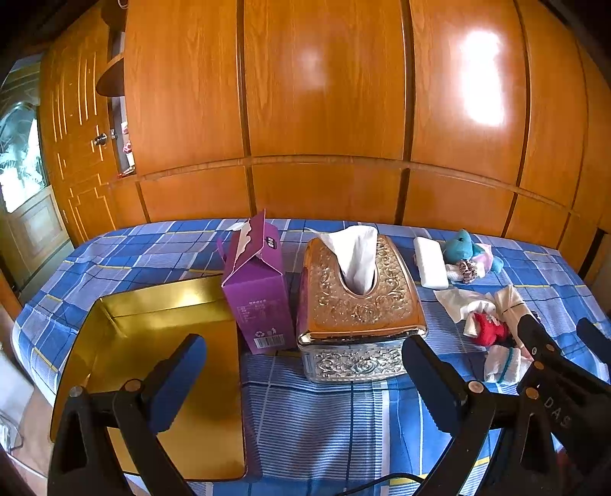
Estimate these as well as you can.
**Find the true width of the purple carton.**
I'd say 2.4 inches.

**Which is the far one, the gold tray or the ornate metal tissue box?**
Looks like the gold tray.

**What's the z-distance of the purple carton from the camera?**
Roughly 8.6 inches from the viewpoint.

